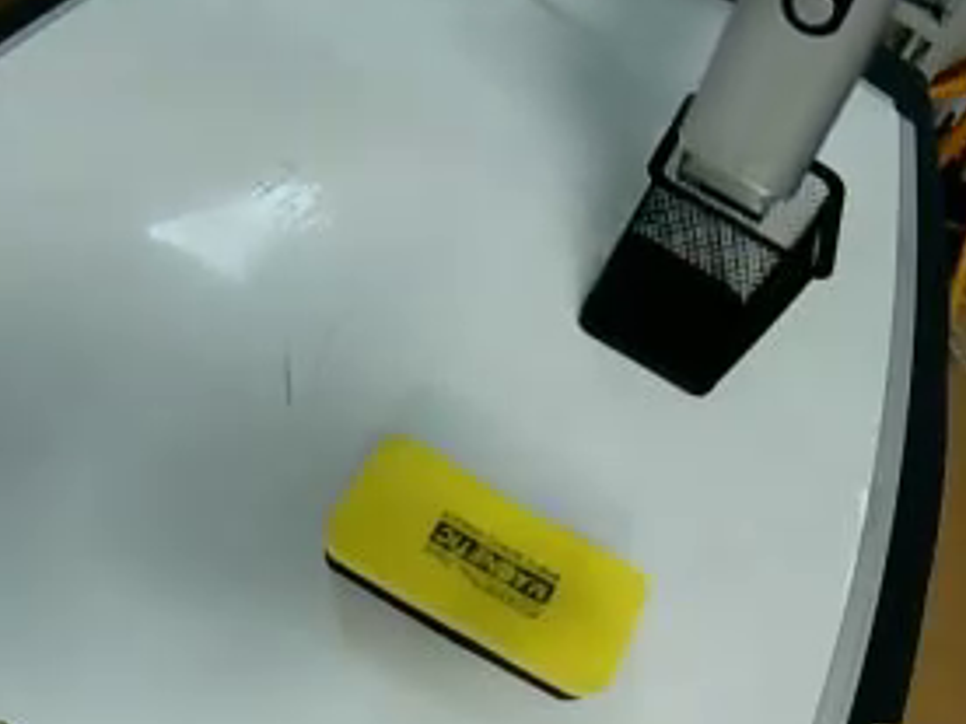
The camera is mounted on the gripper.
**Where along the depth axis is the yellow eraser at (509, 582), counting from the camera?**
24.2 centimeters

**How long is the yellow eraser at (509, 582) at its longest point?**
10.7 centimeters

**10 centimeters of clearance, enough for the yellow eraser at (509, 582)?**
Yep

